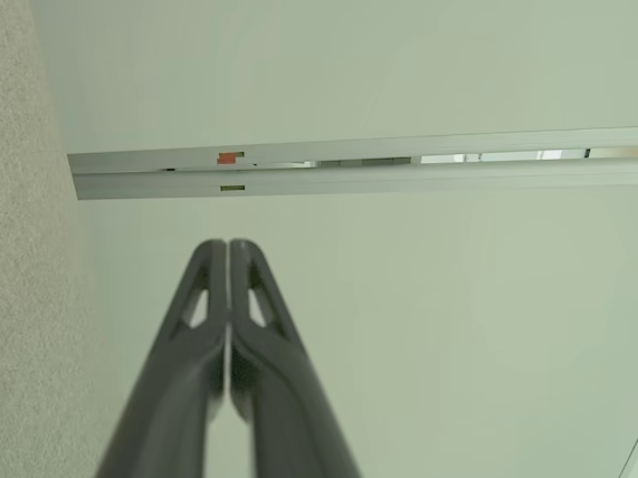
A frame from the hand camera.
[request] The surface at (607,283) is how far from the camera? Reply in plain English.
[reply] 99.6 cm or so.
[request] Depth reading at the surface at (553,199)? Reply in plain English.
[reply] That's 88.8 cm.
[request] Where along the depth axis is the surface at (221,32), counting from the camera? Reply in plain English.
[reply] 66.5 cm or so.
[request] Which one's further back, the surface at (118,67) or the surface at (536,201)? Reply in plain English.
[reply] The surface at (536,201) sits farther back.
[request] how far is it the surface at (536,201) to the surface at (553,199)
Reply in plain English.
[reply] It's about 2.5 cm.
[request] Depth estimate for the surface at (466,180), please. Reply in plain English.
[reply] About 84.3 cm.
